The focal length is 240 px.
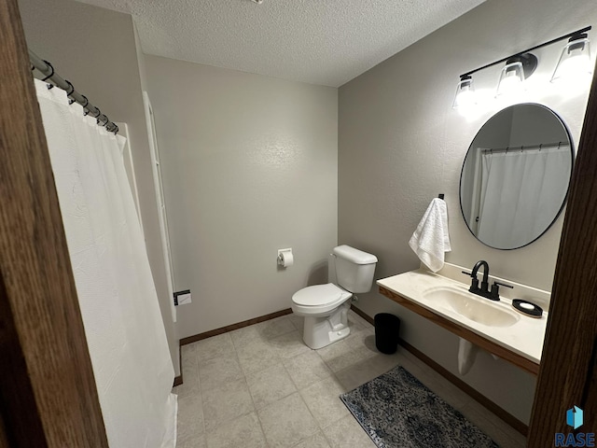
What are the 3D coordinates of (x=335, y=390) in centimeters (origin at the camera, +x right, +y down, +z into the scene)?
(26, 119, 168)

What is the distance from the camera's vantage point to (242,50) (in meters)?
1.76

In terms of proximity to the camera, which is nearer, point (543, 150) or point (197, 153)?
point (543, 150)

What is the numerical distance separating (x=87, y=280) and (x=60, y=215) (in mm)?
507

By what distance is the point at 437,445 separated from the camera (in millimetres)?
1318

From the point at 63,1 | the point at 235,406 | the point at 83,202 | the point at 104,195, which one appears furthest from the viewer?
the point at 235,406

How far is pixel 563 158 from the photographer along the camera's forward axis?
3.82ft

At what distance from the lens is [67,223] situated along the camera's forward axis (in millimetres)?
639

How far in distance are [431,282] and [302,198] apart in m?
1.41

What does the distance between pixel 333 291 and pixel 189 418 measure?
1.37 metres

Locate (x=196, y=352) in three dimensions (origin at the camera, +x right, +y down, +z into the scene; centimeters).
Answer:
(-91, 114, 210)

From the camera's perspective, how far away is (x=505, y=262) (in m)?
1.39

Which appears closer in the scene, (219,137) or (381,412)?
(381,412)

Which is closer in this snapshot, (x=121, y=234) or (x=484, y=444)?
(x=121, y=234)

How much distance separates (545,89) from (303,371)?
2.29 metres

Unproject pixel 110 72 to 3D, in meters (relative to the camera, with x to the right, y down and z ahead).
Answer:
(-1.06, -0.86, 1.33)

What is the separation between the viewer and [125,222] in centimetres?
112

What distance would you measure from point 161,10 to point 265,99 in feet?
3.19

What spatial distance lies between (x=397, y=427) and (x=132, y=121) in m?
2.43

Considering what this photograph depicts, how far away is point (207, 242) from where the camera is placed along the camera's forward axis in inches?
84.7

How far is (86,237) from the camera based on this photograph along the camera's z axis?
74 centimetres

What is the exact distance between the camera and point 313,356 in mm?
2018

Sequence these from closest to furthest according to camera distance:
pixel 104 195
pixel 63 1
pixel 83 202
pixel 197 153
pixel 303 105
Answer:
pixel 83 202 → pixel 104 195 → pixel 63 1 → pixel 197 153 → pixel 303 105
